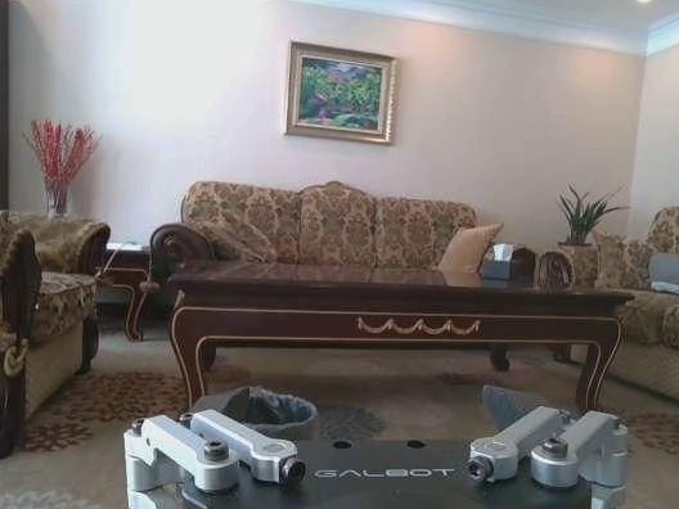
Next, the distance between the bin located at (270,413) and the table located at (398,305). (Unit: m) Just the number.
0.68
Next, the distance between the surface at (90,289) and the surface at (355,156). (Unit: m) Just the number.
2.38
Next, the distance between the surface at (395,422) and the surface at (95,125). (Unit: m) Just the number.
2.91
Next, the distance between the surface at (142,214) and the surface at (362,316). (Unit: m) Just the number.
2.39
